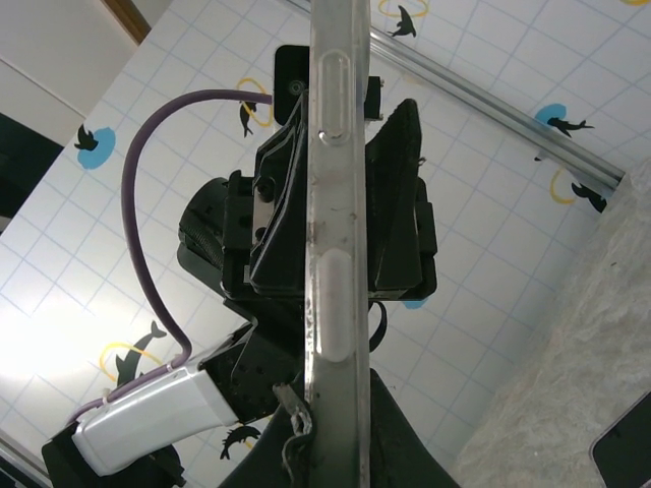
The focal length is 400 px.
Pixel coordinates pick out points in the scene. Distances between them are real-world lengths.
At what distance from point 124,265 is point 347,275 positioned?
0.800 metres

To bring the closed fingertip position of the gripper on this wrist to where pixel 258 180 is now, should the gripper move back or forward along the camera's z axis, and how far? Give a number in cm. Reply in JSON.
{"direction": "forward", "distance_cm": 8.0}

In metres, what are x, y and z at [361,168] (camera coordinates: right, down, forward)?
(0.007, -0.017, 0.087)

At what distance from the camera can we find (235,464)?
69.3 centimetres

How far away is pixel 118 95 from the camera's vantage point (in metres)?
0.809

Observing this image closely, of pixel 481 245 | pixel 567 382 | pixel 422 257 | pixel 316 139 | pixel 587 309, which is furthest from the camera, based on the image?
pixel 481 245

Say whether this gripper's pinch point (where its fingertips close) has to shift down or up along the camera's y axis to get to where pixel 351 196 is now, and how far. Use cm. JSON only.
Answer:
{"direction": "up", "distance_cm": 4.5}

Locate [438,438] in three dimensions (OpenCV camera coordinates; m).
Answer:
(0.197, 0.349, 0.710)

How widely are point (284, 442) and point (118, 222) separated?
32.73 inches

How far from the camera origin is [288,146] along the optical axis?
156 millimetres

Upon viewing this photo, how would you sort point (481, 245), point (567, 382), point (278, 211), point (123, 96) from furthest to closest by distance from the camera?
1. point (123, 96)
2. point (481, 245)
3. point (567, 382)
4. point (278, 211)

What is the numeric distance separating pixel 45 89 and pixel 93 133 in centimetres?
144.5

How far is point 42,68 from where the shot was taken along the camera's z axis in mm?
1789

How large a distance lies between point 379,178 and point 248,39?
0.807m

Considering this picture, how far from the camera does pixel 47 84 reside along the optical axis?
1.850 meters

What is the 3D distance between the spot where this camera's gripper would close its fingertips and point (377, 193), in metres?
0.071

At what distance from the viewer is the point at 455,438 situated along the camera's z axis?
0.709 metres

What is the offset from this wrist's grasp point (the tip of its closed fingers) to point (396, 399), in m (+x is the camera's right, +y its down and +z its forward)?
(0.119, 0.246, 0.626)

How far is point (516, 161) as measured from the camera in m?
0.774

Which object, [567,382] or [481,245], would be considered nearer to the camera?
[567,382]

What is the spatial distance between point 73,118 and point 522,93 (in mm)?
2203

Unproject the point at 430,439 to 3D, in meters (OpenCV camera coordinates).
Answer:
(0.182, 0.351, 0.710)

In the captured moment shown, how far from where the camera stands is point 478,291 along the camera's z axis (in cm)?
74.2

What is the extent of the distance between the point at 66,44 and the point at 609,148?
2179 millimetres

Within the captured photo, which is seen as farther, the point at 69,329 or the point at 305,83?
the point at 69,329

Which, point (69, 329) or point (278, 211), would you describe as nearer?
point (278, 211)

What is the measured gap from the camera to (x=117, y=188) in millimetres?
788
